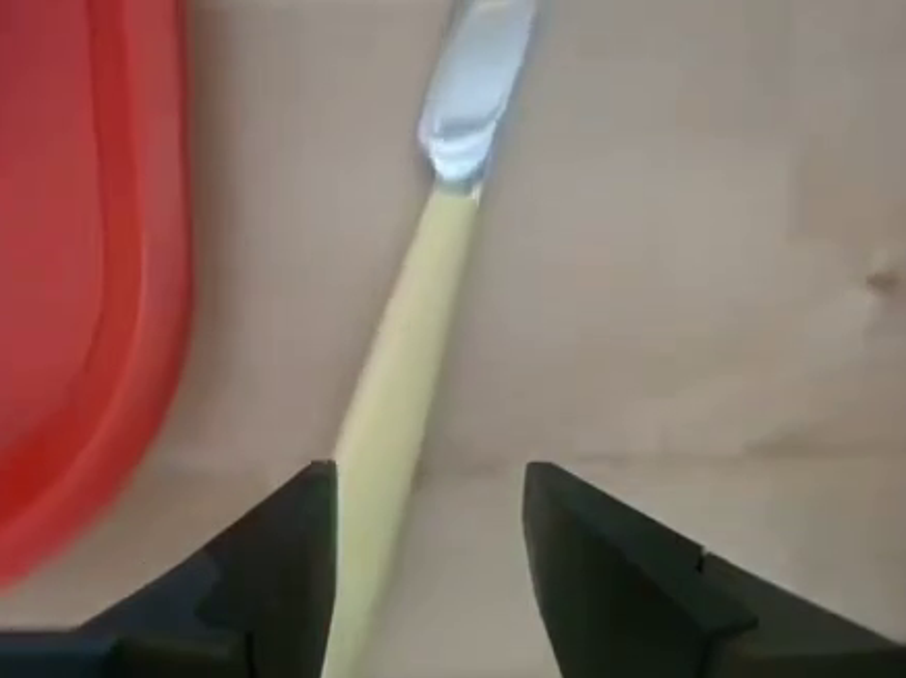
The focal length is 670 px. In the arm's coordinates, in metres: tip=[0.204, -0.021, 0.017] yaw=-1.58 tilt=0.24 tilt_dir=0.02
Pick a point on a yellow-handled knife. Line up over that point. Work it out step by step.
Yellow-handled knife: at (380, 444)
Spot straight below the gripper: (429, 447)
Gap right in the picture: about -0.010 m
Gap up in the picture: about 0.001 m
Picture right, in the arm's axes = (cos(yaw), sin(yaw)) = (cos(-1.58), sin(-1.58)) = (-0.009, -1.000)
Picture up, in the arm's axes = (-sin(yaw), cos(yaw)) = (1.000, -0.009)
Move = gap right * picture right + gap up * picture up = -0.010 * (-0.009, -1.000) + 0.001 * (1.000, -0.009) = (0.001, 0.010) m
Target = tip + move = (0.204, -0.021) + (0.001, 0.010) = (0.205, -0.011) m
Distance to move = sqrt(0.001^2 + 0.010^2) = 0.010 m
Lined up before the move (within 0.02 m)? 0.010 < 0.02, so yes
